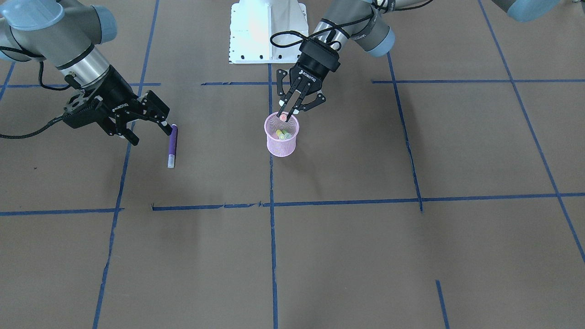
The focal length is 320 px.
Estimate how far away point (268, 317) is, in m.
0.725
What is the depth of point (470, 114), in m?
0.980
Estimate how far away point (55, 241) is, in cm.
77.7
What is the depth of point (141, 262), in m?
0.762
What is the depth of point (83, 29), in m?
0.629
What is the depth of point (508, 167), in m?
0.916
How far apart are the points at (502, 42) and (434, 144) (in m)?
0.533
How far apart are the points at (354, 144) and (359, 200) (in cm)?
17.4
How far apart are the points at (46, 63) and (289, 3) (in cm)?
77.6
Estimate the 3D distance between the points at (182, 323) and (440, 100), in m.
0.955
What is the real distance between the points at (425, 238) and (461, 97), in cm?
49.0
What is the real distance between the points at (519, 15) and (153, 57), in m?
1.024
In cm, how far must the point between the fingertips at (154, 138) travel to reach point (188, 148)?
17.5
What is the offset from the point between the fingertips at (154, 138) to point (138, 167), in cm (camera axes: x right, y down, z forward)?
-10.7, 6.8, 14.6
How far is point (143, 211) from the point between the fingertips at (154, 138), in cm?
21.6
